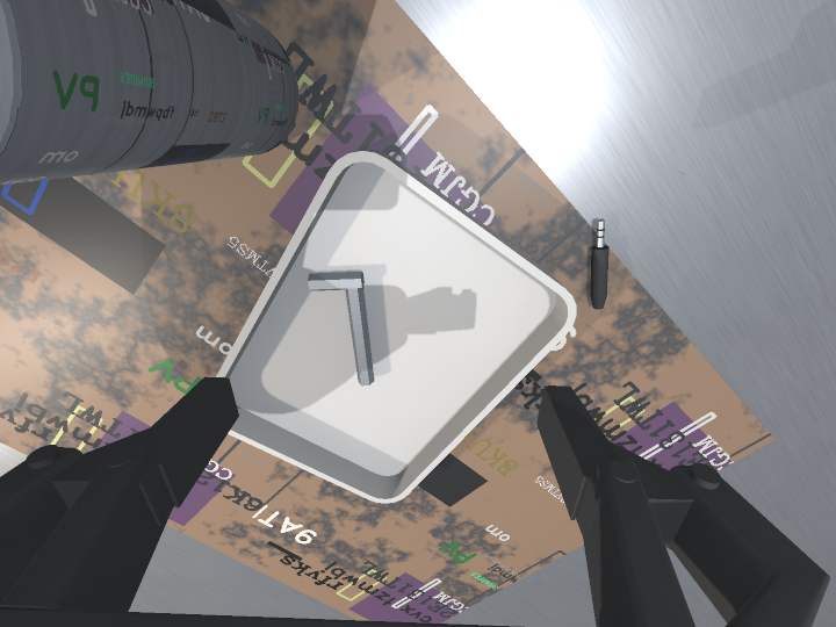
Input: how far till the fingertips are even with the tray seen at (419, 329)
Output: 4.2 in.
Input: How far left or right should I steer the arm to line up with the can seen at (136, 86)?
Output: Left 1.8 in.
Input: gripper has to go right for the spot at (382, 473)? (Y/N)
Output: N.
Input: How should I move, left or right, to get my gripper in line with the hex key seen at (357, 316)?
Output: Left.
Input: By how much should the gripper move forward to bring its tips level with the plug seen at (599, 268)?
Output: 4.1 in.
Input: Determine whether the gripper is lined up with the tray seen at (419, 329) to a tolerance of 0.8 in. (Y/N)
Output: N.
